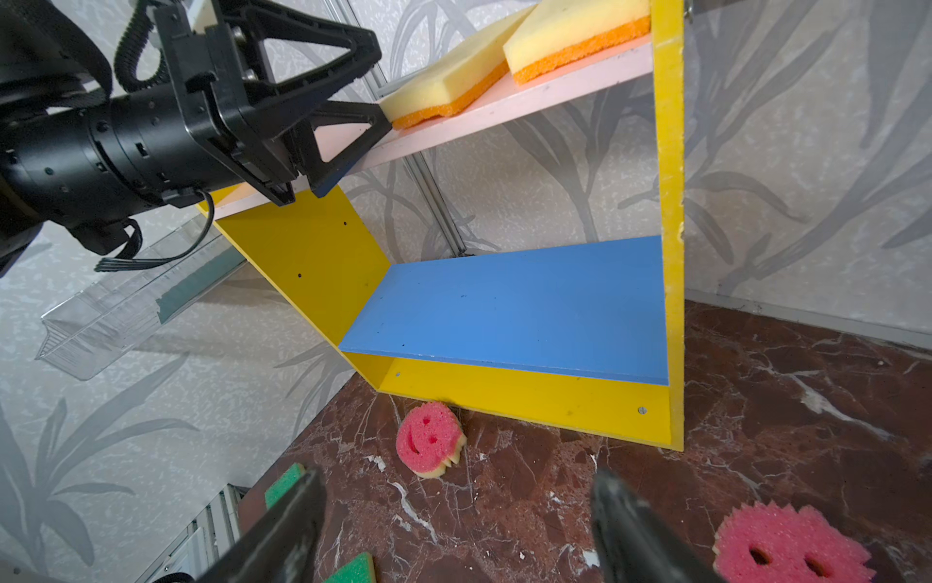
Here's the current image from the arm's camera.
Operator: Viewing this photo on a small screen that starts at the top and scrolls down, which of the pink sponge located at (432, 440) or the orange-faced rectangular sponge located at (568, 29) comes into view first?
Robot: The orange-faced rectangular sponge
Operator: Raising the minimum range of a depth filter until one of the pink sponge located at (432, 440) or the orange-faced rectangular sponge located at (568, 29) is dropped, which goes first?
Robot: The orange-faced rectangular sponge
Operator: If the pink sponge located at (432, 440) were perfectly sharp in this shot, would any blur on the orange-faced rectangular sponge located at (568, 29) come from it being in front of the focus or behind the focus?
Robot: In front of the focus
